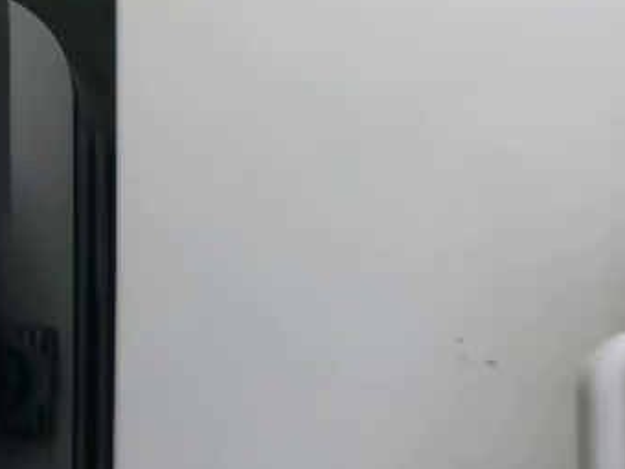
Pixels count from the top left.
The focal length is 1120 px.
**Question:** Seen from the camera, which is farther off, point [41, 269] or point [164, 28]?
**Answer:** Point [41, 269]

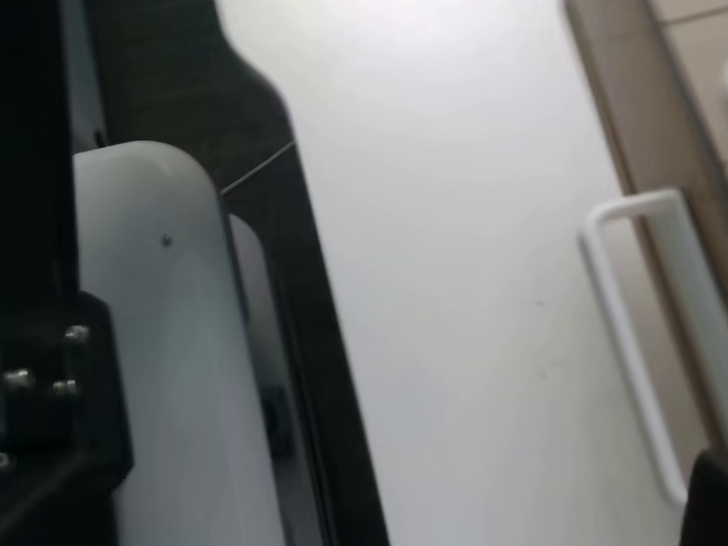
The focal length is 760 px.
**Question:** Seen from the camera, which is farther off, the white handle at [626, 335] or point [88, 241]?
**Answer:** Point [88, 241]

